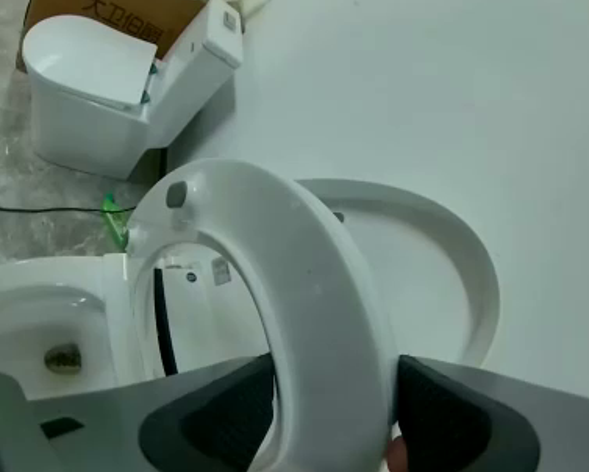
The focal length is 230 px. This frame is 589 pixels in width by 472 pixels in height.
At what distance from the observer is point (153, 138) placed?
0.739 metres

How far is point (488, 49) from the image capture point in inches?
10.75

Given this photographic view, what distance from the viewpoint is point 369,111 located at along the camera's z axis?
0.411 metres

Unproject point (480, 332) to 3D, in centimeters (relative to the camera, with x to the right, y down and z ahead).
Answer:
(22.2, 11.8, 22.0)

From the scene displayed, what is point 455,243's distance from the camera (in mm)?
254

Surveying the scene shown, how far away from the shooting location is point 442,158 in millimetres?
315

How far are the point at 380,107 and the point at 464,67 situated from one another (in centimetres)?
17.3

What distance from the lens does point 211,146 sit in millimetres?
774

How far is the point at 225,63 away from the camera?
55.1 cm

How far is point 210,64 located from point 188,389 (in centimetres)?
71.6

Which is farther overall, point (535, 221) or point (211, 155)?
point (211, 155)

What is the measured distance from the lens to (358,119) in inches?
16.75

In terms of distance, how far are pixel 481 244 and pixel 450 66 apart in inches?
13.43

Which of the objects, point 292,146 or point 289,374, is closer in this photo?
point 289,374

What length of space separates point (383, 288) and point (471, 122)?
29.9cm

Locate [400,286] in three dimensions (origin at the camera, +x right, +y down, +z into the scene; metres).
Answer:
(0.139, 0.068, 0.287)

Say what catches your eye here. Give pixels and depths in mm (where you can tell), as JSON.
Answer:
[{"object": "seat ring", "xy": [305, 318]}, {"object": "bowl", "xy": [19, 318]}, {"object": "lid", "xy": [455, 264], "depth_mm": 258}]

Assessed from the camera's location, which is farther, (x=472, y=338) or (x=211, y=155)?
(x=211, y=155)
